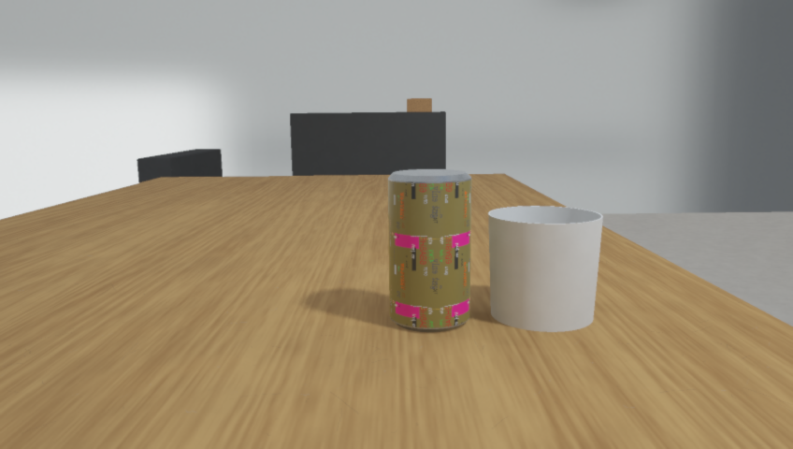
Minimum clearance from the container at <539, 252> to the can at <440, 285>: 1.7 cm
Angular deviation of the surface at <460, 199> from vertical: 0°
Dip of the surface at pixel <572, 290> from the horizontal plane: 88°
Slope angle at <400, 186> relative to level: 89°
